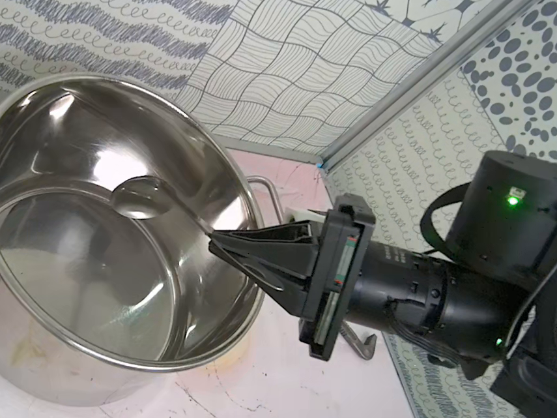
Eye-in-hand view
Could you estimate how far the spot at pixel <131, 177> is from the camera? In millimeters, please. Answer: 501
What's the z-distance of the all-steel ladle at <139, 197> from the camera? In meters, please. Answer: 0.502
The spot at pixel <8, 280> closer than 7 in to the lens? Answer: Nope
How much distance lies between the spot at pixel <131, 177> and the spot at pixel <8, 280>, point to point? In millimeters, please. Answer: 264
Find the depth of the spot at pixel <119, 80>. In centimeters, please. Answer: 41.0
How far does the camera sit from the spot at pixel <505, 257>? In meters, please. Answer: 0.289
